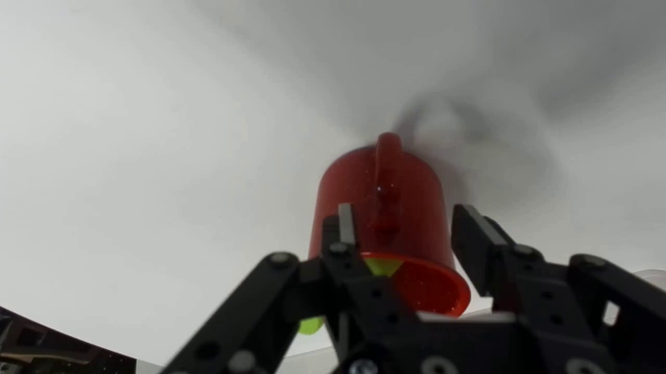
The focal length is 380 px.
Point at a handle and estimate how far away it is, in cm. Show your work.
Location: (385, 222)
Endpoints: (374, 181), (401, 183)
Span in pixels = sqrt((401 - 374)^2 + (183 - 181)^2) = 27 px
Physical span: about 1.3 cm
Depth = focal length * physical span / span in pixels = 380 * 1.3 / 27 = 18.3 cm
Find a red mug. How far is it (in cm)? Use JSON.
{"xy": [378, 178], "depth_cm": 18.9}
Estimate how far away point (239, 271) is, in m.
0.37
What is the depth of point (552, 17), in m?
0.18
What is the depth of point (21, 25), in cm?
19.7
